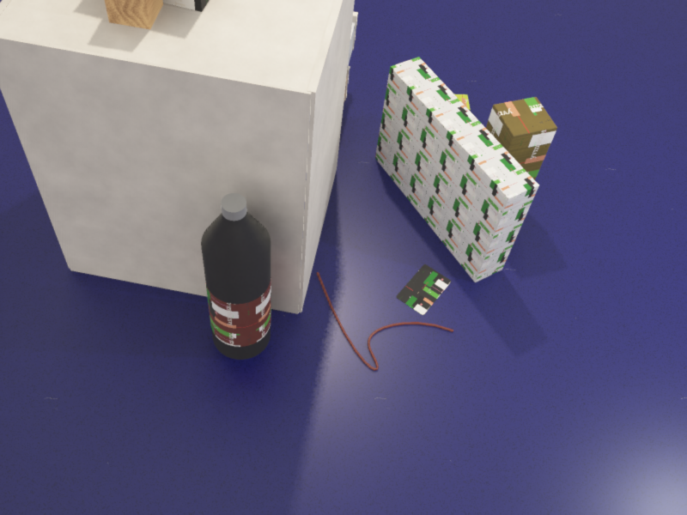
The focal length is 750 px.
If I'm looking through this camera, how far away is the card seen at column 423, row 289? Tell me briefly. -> Roughly 1208 millimeters from the viewpoint.
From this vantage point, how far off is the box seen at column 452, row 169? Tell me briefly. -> Maybe 1154 millimeters.
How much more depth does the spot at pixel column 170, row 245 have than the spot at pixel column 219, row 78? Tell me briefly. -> Roughly 271 millimeters.
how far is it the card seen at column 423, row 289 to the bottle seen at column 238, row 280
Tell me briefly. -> Just about 377 millimeters.
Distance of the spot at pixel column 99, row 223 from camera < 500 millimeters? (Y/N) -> N
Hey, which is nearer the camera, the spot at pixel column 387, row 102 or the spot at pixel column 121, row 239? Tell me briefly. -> the spot at pixel column 121, row 239
